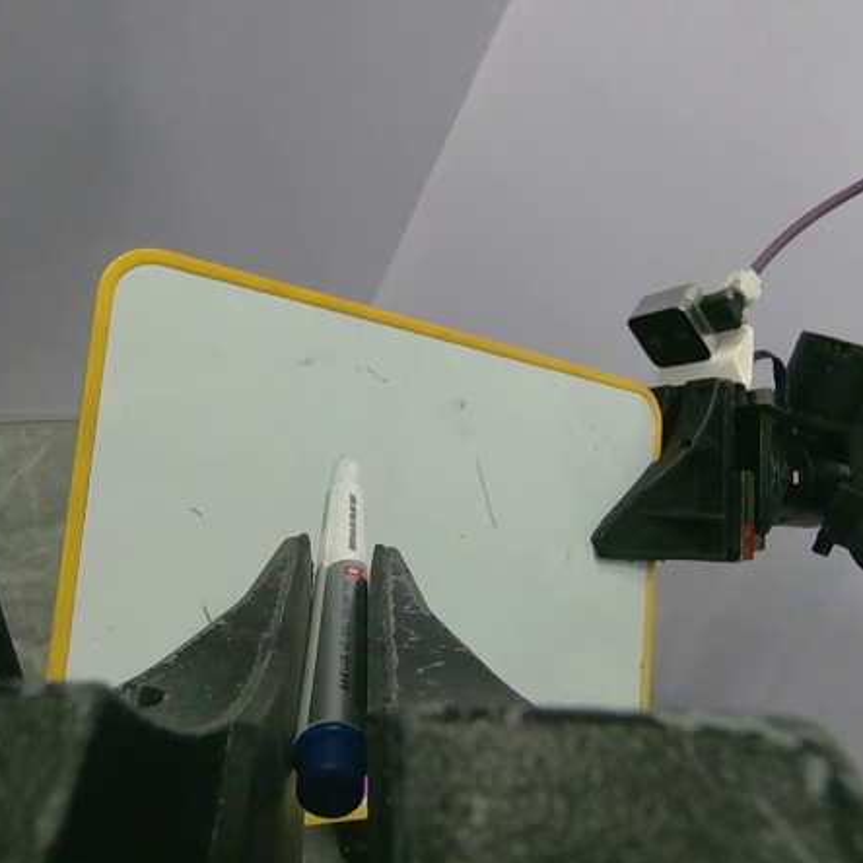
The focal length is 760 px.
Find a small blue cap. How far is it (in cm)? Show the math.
Location: (329, 753)
Edge pixels: (330, 722), (330, 817)
Size in the image = 817 - 722 = 95 px
Real size ~ 1.1 cm
Distance from the camera = focal length * real size / size in the image = 760 * 1.1 / 95 = 8.8 cm
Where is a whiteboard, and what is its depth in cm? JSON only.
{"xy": [234, 379], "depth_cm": 29.8}
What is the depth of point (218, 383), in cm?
29.4
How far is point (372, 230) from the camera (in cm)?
92.0
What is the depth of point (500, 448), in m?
0.369
